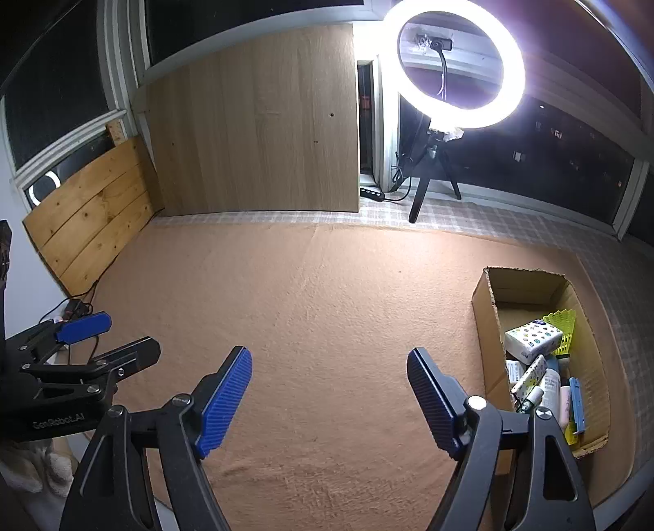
Estimate the camera's range to the spot at 396,226. [inches] Use a full sentence.
The depth of the spot at 396,226 is 18.2 inches.

What's the z-distance of the spot at 500,233 from the camera (inches)? Use a full sentence.
The picture puts the spot at 500,233 at a depth of 17.2 inches.

Tell me the distance from the viewpoint to the spot at 153,392. [inches] Use a full sentence.
The distance from the camera to the spot at 153,392 is 10.4 inches.

How far is the spot at 300,106 to the spot at 153,392 (inches)? Use a full sentence.
Measured point to point, the spot at 300,106 and the spot at 153,392 are 21.4 inches apart.

depth check: the spot at 300,106 beyond the spot at 305,187?
no

distance camera the spot at 235,113
[inches] Use a full sentence.
The depth of the spot at 235,113 is 16.5 inches.

